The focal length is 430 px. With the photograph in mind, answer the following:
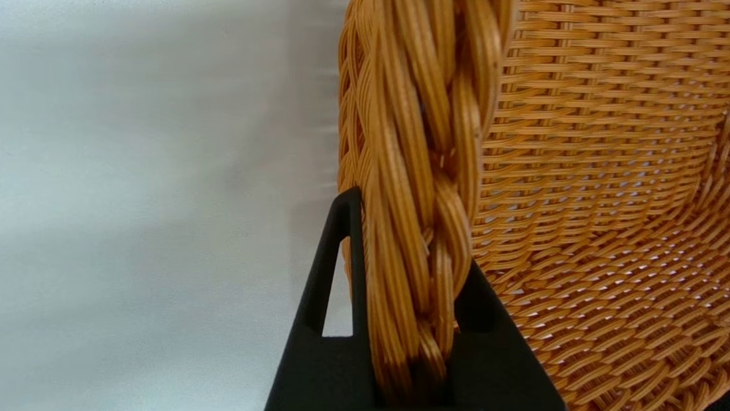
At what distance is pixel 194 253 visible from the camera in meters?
0.162

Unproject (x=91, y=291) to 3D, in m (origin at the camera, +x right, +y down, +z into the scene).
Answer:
(-0.098, 0.031, 0.149)

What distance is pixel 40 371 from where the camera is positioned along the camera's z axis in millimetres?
150

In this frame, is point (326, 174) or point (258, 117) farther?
point (326, 174)

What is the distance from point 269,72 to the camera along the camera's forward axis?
153 millimetres

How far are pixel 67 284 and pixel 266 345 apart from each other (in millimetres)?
82

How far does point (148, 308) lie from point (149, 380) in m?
0.034

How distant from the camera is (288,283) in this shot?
184 mm

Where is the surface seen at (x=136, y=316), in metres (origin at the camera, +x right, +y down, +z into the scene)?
(-0.087, 0.042, 0.160)

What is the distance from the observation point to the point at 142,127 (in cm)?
14.0

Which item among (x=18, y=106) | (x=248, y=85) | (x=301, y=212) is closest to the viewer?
(x=18, y=106)

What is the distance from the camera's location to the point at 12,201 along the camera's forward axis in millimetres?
129

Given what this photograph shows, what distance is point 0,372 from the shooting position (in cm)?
14.3

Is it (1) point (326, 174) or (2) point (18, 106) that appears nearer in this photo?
(2) point (18, 106)

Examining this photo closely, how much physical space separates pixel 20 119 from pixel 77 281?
0.057 meters

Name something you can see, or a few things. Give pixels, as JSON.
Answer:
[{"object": "braid", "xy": [424, 109]}]

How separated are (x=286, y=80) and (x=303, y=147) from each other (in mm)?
26

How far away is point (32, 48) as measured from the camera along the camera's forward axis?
119 millimetres
